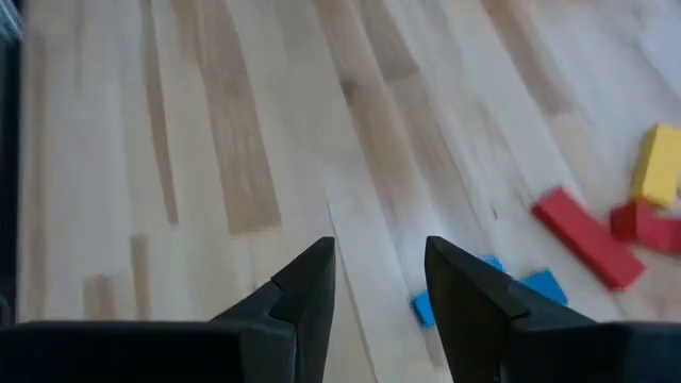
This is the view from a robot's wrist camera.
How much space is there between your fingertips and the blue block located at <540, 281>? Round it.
22 centimeters from the fingertips.

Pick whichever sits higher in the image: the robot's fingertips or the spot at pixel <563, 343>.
The robot's fingertips are higher in the image.

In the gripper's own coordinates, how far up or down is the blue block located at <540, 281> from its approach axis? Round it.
The up/down offset of the blue block located at <540, 281> from the tool axis, in gripper coordinates, is 10 centimeters down.

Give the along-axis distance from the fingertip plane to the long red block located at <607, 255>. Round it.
Approx. 14 centimeters.

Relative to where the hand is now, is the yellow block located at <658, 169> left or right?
Easy: right.

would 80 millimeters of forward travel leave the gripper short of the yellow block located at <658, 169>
yes

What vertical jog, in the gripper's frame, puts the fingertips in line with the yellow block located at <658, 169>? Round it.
The gripper's vertical error to the yellow block located at <658, 169>, expressed in its own frame, is 3 centimeters down.

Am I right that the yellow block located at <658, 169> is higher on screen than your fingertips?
Yes.

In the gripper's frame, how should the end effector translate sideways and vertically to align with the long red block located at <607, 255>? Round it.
You'd move 20 centimeters to the right and 9 centimeters down.

